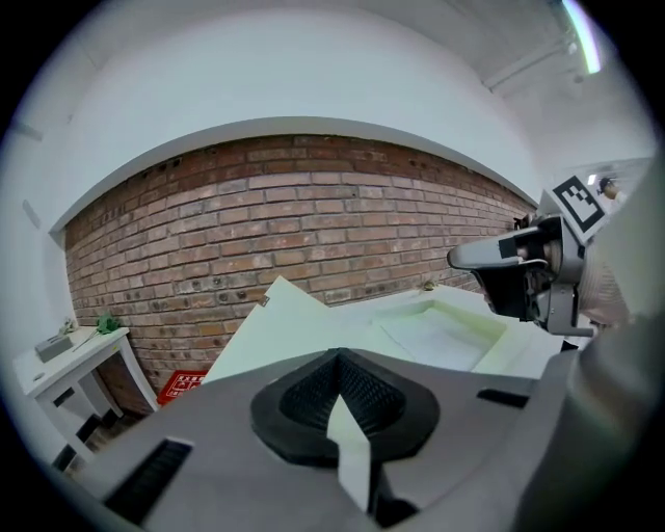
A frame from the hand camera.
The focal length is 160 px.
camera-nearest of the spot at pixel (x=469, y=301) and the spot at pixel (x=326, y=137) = spot at pixel (x=469, y=301)
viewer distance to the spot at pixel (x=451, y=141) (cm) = 54
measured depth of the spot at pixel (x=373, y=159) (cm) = 61
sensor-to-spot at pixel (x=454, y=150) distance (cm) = 56
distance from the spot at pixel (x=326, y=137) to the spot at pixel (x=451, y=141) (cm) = 62
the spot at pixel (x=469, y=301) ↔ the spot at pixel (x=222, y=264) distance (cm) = 91
